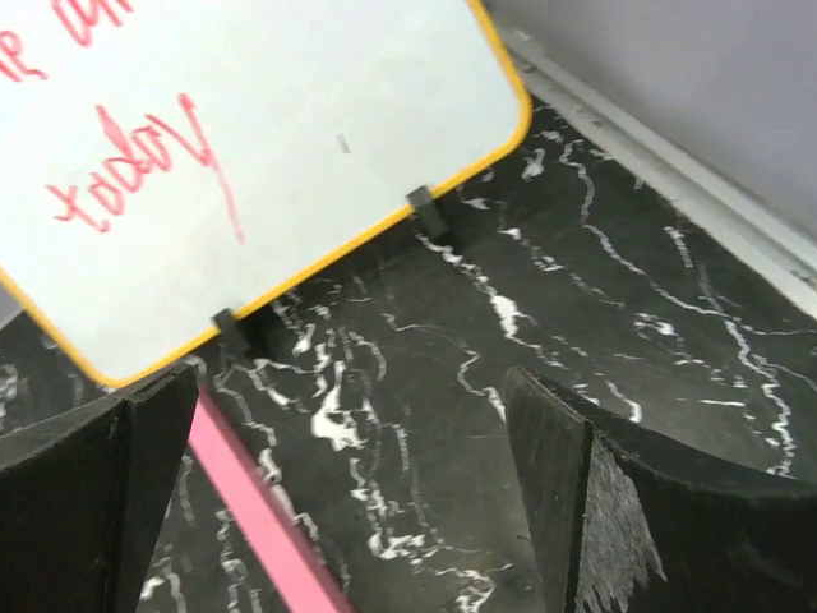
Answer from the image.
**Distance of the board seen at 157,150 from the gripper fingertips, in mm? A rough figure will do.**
Roughly 249 millimetres.

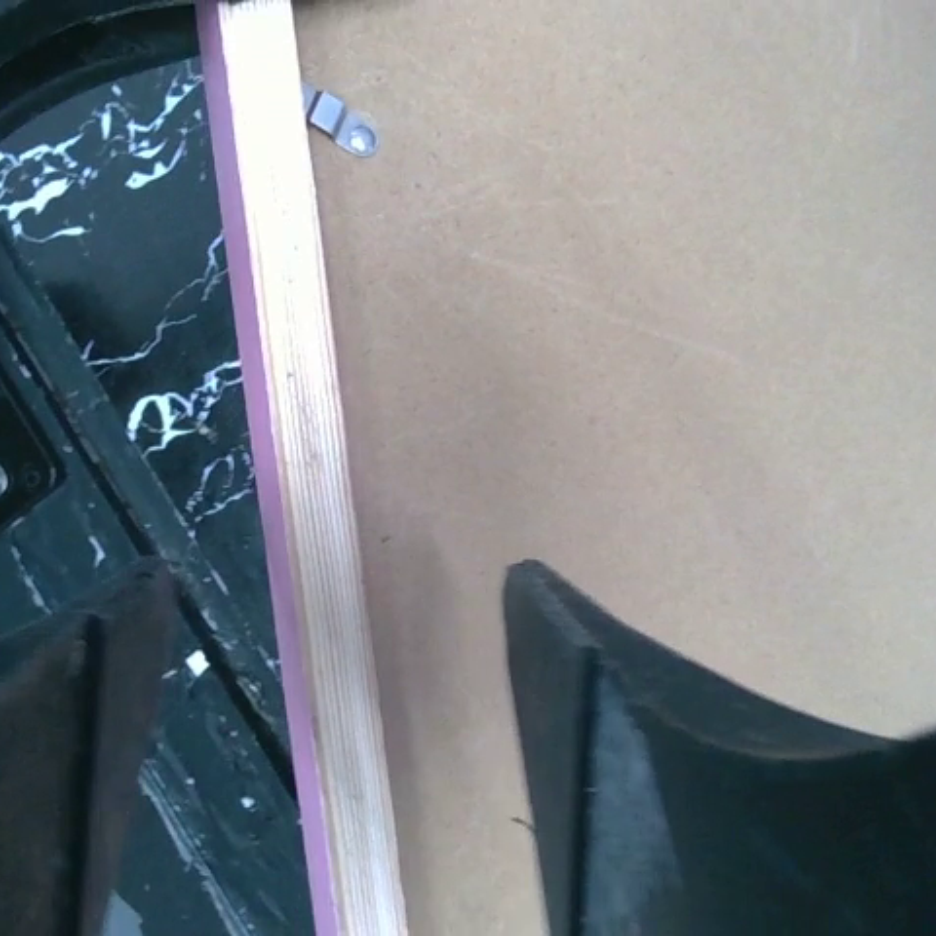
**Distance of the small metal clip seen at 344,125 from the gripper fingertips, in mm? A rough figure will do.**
Roughly 96 millimetres.

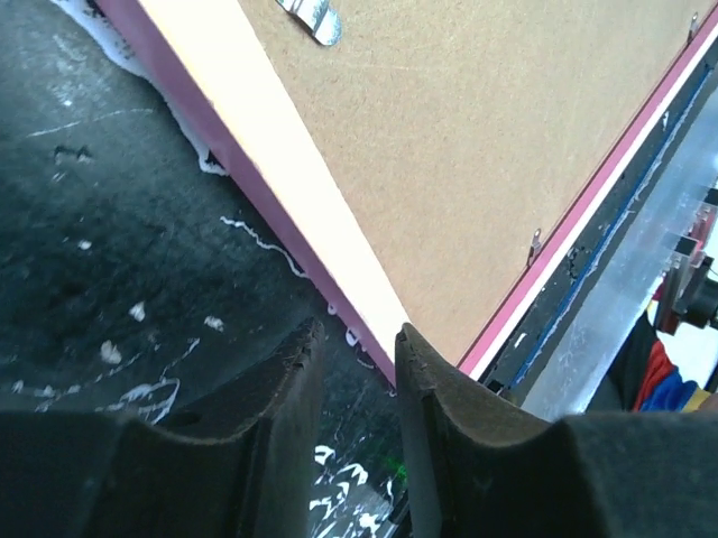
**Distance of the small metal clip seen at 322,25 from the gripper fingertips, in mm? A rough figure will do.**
Roughly 85 millimetres.

